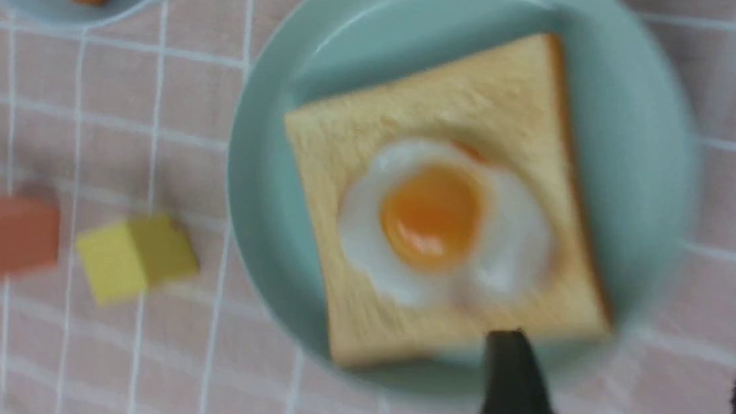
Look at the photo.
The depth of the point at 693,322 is 0.232 m.
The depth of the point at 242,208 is 0.279 m.
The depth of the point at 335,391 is 0.296 m.
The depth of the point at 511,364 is 0.098 m.
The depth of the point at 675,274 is 0.231 m.
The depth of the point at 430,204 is 0.227 m.
